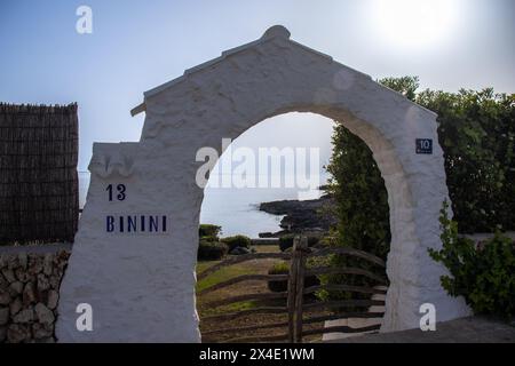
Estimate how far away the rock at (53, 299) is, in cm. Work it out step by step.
Edges: (54, 289), (51, 309)
True size ~ 17.5 cm
Apparent size = sqrt((54 - 51)**2 + (309 - 289)**2) = 20 px
Focal length ~ 450 px
Distance from the camera = focal length * true size / apparent size = 450 * 17.5 / 20 = 393.8 cm
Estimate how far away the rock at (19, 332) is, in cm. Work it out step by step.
Edges: (6, 333), (31, 333)
True size ~ 21.9 cm
Apparent size = 31 - 6 = 25 px
Distance from the camera = focal length * true size / apparent size = 450 * 21.9 / 25 = 394.2 cm
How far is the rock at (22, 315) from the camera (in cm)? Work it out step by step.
Edges: (13, 318), (33, 315)
True size ~ 18.3 cm
Apparent size = sqrt((33 - 13)**2 + (318 - 315)**2) = 20 px
Distance from the camera = focal length * true size / apparent size = 450 * 18.3 / 20 = 411.8 cm
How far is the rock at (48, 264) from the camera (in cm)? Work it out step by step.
Edges: (49, 253), (47, 274)
True size ~ 19.3 cm
Apparent size = sqrt((49 - 47)**2 + (274 - 253)**2) = 21 px
Distance from the camera = focal length * true size / apparent size = 450 * 19.3 / 21 = 413.6 cm
